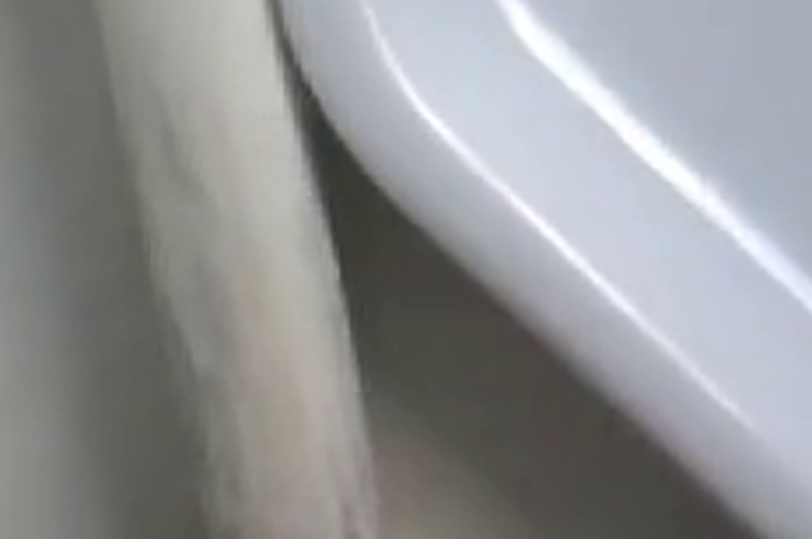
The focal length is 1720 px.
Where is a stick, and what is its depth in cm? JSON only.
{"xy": [253, 358], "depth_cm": 12.3}
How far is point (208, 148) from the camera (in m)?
0.122
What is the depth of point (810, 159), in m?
0.138
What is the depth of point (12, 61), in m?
0.134
